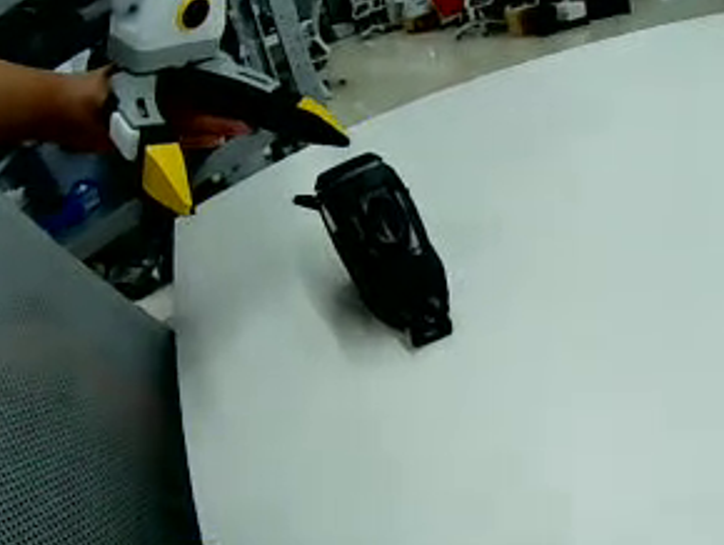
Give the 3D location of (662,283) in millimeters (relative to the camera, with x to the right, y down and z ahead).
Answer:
(158, 4, 247)

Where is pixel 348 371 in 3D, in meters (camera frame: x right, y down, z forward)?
(-0.008, 0.053, 0.283)

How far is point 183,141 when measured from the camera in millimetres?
372

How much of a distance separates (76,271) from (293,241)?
0.183m

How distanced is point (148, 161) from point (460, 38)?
5022mm

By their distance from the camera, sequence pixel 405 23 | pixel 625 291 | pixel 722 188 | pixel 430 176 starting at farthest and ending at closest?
1. pixel 405 23
2. pixel 430 176
3. pixel 722 188
4. pixel 625 291

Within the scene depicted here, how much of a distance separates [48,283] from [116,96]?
0.124 meters

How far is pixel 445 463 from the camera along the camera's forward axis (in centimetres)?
21.0

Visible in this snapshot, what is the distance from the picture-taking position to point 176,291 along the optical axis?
0.457 metres

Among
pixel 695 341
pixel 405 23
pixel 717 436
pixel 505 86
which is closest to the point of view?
pixel 717 436

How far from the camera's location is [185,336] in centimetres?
38.3

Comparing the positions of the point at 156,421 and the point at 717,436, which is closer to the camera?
the point at 717,436

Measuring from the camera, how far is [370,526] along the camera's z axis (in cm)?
19.8

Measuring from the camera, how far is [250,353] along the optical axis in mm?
331

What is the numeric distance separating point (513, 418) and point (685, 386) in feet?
0.256

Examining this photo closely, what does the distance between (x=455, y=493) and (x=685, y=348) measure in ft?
0.410

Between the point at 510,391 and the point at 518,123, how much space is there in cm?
35.5

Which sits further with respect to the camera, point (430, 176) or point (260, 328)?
point (430, 176)

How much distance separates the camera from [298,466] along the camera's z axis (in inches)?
9.41

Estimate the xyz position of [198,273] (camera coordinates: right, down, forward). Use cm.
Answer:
(-15.0, -0.1, 46.5)

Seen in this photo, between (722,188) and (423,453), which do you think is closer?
(423,453)

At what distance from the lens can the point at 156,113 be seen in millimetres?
309

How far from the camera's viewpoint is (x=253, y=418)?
11.01 inches
